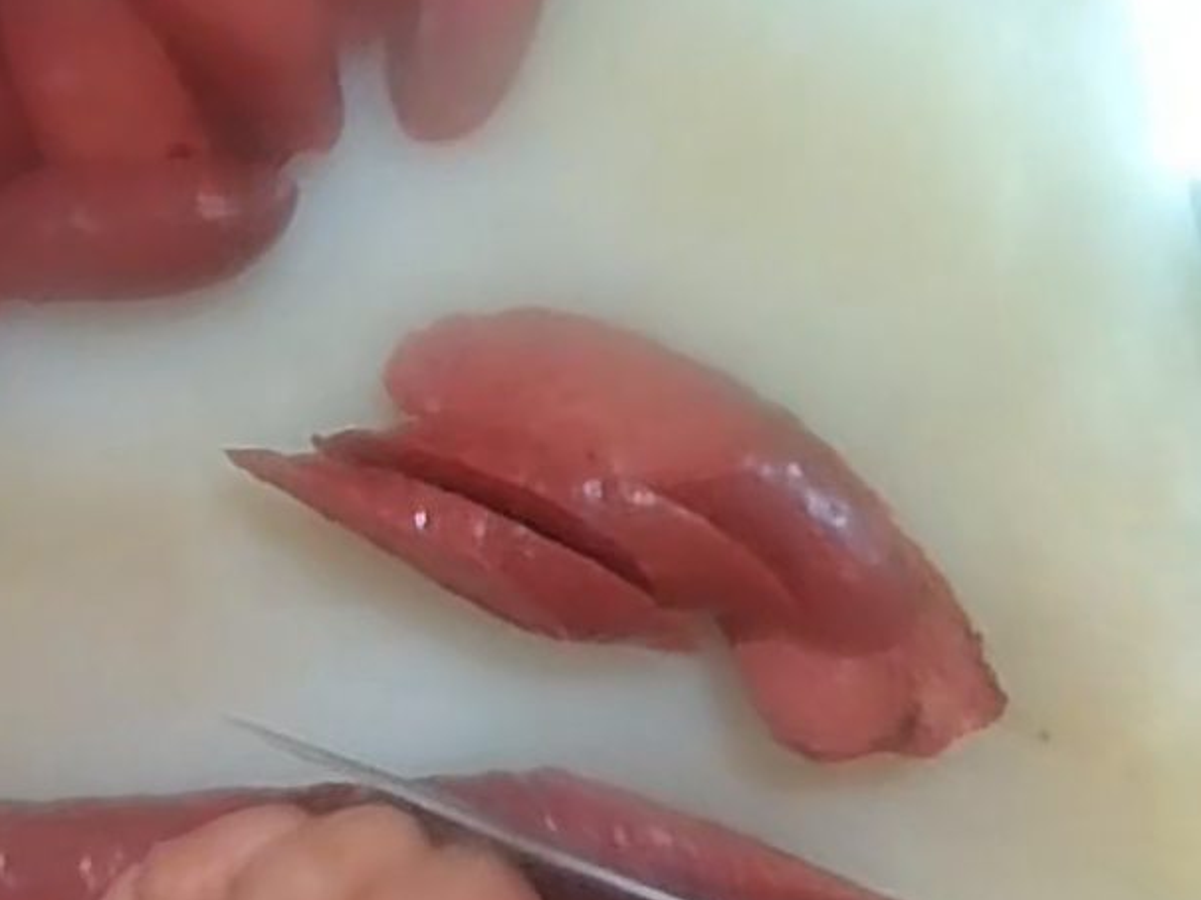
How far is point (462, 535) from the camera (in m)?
0.319
